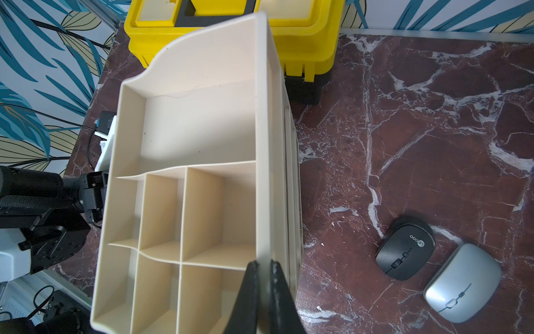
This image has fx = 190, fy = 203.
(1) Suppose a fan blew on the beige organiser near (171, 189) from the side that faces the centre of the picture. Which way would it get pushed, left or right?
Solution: left
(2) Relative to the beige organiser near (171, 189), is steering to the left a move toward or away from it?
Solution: toward
